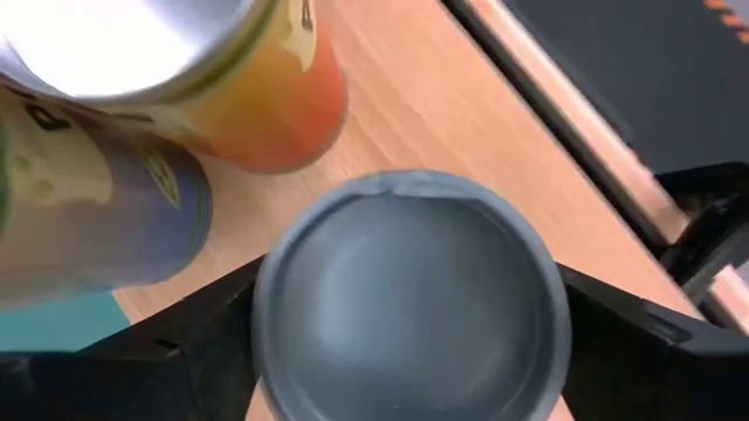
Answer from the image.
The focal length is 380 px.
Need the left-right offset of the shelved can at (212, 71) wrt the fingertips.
Best guess: 4.5 centimeters left.
